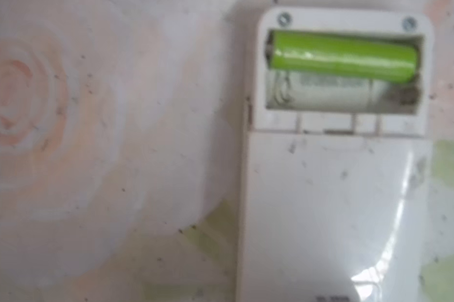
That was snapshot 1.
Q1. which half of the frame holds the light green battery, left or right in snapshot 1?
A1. right

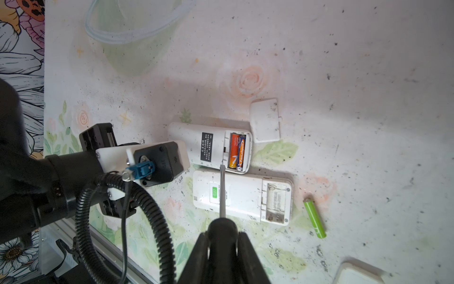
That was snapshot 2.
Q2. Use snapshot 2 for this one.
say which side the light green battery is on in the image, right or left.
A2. right

